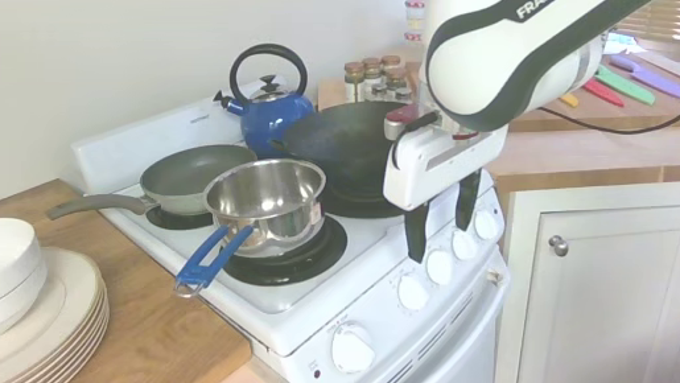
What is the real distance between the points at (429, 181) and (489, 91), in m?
0.19
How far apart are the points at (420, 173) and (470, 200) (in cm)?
14.9
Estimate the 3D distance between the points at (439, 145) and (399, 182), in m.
0.06
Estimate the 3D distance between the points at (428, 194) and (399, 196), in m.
0.04
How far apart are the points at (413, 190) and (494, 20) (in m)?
0.22
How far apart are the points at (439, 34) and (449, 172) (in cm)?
20.7
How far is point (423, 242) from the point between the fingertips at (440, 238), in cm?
5.3
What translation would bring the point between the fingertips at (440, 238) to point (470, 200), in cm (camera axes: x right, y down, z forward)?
3.9, -4.9, -0.1
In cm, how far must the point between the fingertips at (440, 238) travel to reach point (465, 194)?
6.5
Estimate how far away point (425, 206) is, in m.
0.60
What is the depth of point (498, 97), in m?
0.41
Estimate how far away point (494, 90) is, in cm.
40.7
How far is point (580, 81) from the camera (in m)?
0.47
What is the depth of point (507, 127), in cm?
65.0
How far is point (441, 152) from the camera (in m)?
0.58
